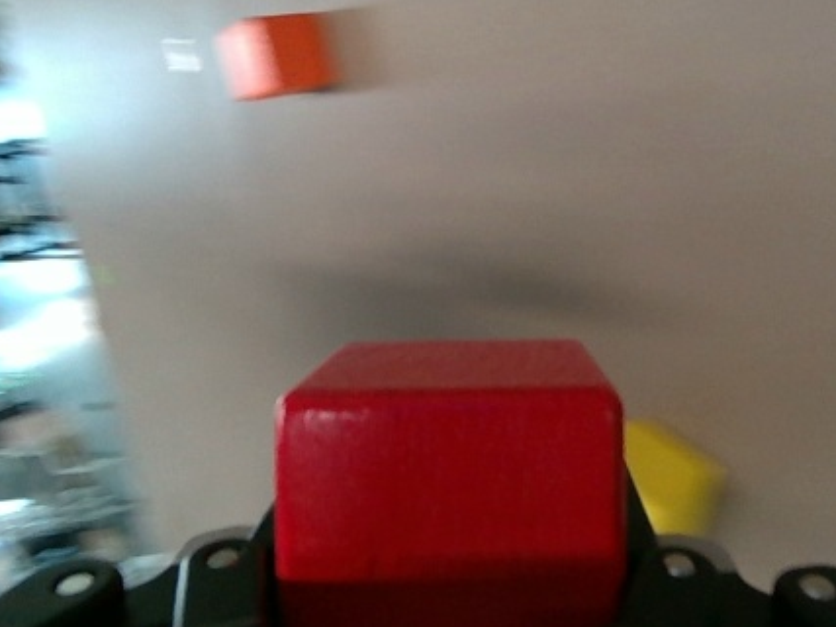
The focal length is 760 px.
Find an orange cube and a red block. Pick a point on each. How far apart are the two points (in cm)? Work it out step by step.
Orange cube: pixel (275, 57), depth ≈ 50.5 cm
Red block: pixel (449, 514), depth ≈ 11.0 cm
Offset in the image plane ≈ 21.6 cm
Depth offset = 50.5 − 11.0 = 39.5 cm
Straight-line distance = √(offset in the image plane² + depth offset²) = √(21.6² + 39.5²) = 45.0 cm
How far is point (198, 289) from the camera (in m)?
0.81
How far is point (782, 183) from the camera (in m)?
0.31
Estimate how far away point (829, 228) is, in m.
0.30
